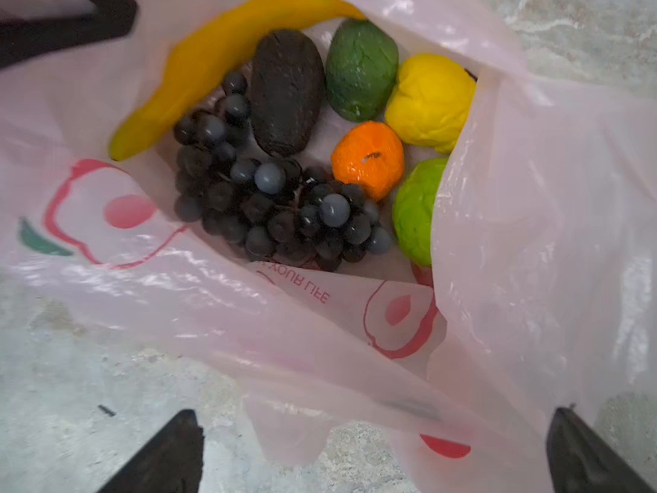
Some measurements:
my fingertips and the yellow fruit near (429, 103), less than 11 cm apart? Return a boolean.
false
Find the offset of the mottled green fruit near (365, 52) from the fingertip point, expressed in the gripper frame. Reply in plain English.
0.1 cm left, 4.4 cm up and 23.8 cm forward to reach the mottled green fruit near (365, 52).
